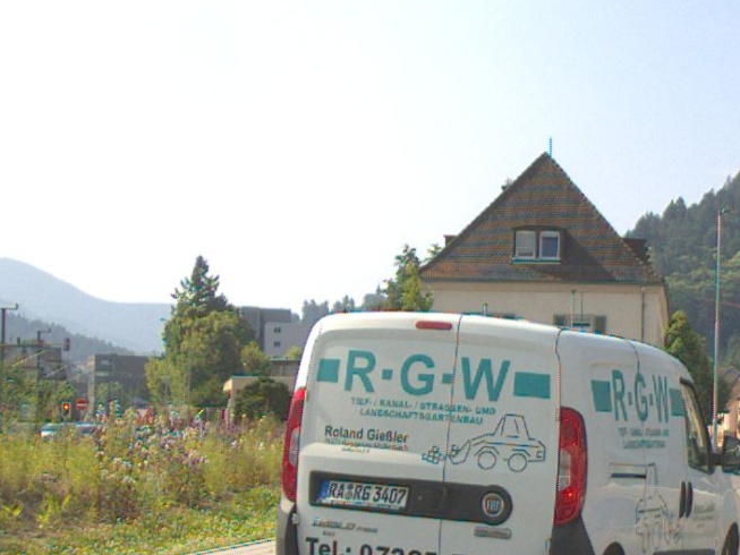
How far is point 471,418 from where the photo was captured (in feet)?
29.8

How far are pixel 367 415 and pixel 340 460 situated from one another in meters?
0.26

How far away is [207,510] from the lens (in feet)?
66.5

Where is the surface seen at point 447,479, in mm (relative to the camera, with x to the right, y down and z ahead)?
(380, 958, 9060)

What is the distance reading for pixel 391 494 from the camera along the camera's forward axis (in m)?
9.03

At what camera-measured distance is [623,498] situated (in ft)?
31.7

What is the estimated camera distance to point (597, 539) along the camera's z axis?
9255mm

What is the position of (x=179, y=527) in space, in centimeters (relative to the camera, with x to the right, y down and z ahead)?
(-185, 231, 1783)

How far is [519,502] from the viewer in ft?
29.2

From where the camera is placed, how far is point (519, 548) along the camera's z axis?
8931 millimetres

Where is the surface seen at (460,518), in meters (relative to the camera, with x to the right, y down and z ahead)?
(0.45, 1.14, 9.01)

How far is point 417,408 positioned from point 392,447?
0.74ft

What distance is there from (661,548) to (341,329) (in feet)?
7.83

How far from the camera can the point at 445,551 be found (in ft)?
29.7

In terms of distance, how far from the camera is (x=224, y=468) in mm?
22252
